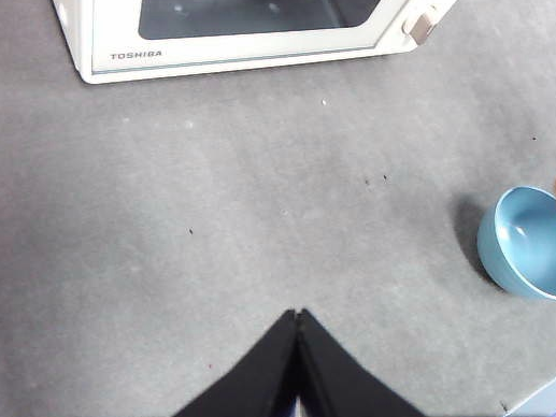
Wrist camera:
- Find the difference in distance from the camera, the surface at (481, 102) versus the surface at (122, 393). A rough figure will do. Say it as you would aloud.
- twenty-seven centimetres
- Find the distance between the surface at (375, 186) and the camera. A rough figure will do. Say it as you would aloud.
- fifty centimetres
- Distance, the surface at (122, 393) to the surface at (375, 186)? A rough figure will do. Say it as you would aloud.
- thirty centimetres
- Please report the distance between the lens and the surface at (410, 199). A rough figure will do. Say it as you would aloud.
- fifty-one centimetres
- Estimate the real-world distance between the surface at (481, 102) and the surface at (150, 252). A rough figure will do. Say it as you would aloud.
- forty-five centimetres
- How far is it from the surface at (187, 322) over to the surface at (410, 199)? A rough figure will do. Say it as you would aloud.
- twenty-six centimetres
